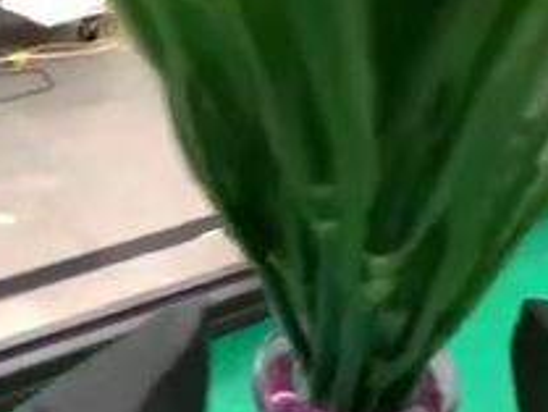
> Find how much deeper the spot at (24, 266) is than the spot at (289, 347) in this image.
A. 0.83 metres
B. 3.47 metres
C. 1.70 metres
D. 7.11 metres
C
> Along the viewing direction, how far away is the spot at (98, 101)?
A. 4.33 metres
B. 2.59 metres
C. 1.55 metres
B
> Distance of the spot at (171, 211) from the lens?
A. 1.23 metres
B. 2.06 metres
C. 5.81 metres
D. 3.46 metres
B
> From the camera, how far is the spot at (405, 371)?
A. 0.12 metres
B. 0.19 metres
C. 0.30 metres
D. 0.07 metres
A
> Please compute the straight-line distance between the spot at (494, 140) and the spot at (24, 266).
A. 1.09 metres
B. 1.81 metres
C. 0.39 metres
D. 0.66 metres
B
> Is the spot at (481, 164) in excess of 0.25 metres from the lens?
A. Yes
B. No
B
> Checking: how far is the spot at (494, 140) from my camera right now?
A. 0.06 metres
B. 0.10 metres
B
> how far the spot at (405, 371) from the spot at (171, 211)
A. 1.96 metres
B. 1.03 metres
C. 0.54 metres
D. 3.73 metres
A
